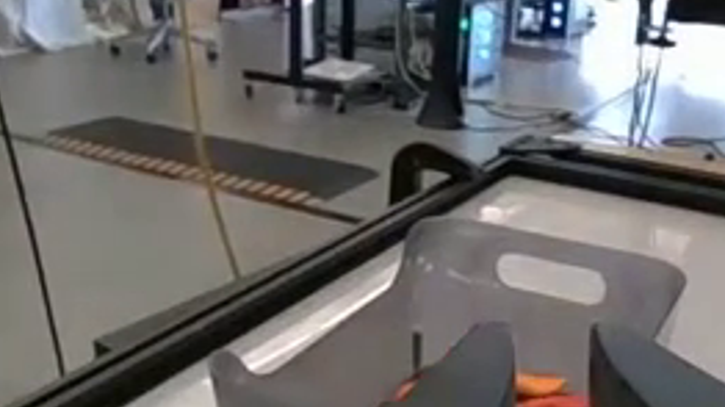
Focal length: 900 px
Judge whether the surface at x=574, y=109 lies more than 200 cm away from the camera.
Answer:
yes
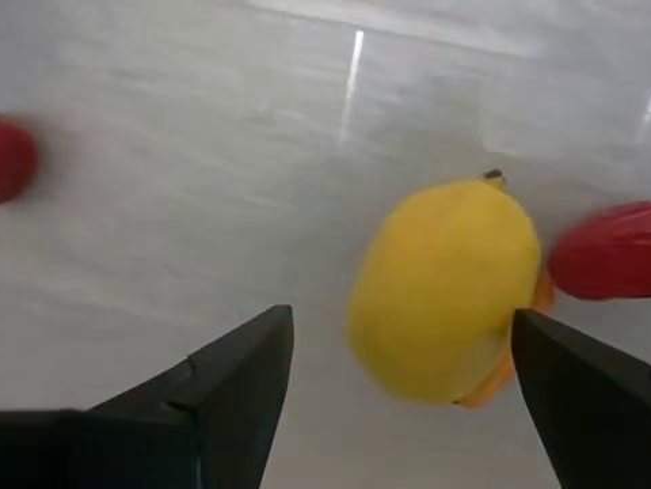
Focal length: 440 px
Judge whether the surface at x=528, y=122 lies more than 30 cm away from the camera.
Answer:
no
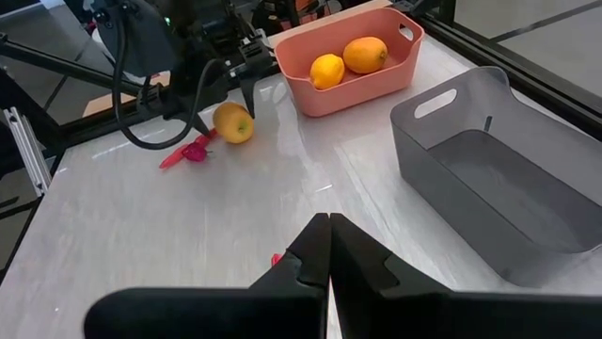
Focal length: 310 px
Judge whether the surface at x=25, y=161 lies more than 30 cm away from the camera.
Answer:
yes
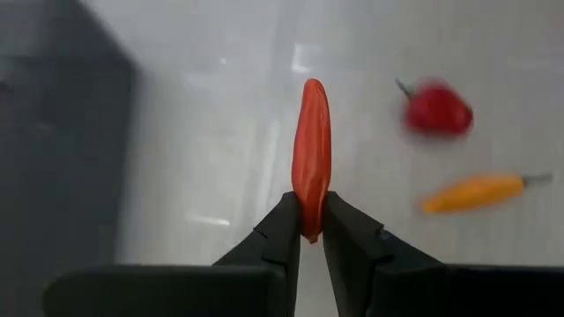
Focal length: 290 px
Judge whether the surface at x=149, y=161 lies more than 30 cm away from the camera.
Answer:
no
